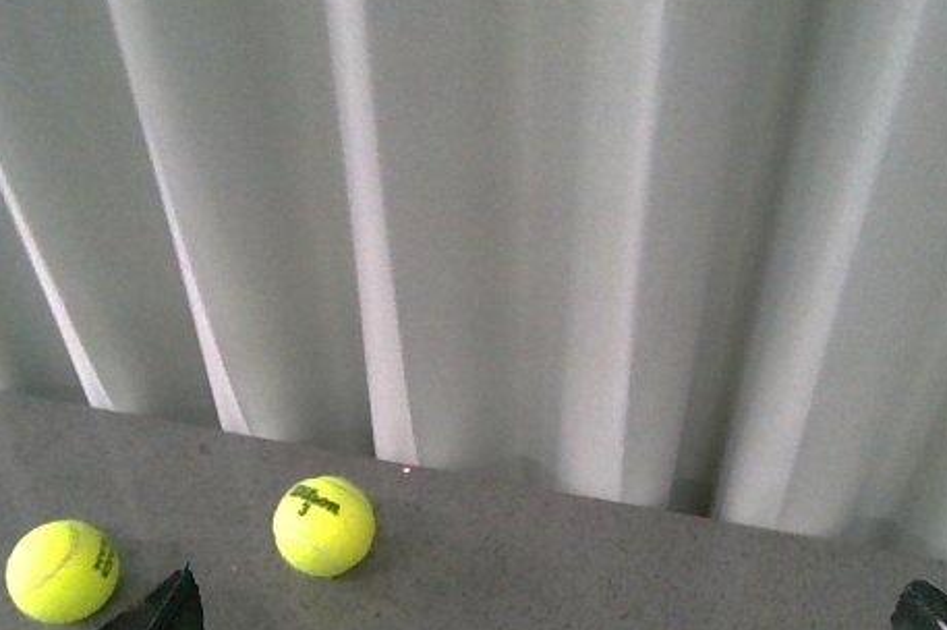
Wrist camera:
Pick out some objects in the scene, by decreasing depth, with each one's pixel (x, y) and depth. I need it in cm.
yellow tennis ball: [324, 527], 54.2 cm
yellow tennis ball: [61, 570], 51.6 cm

